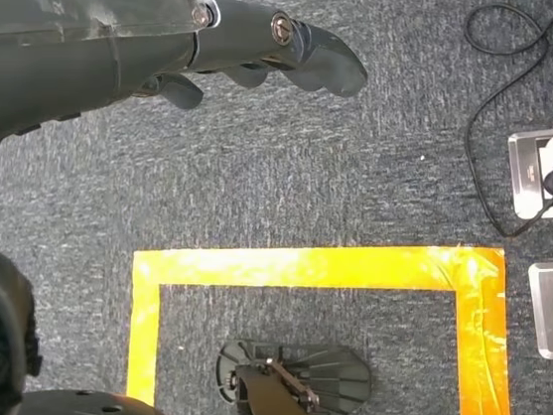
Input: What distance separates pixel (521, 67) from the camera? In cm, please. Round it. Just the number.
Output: 63
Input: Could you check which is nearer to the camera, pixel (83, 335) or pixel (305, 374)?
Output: pixel (305, 374)
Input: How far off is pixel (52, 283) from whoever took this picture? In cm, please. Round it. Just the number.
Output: 88
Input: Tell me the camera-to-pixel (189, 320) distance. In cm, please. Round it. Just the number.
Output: 75
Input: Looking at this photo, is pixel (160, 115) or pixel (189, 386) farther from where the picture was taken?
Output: pixel (160, 115)
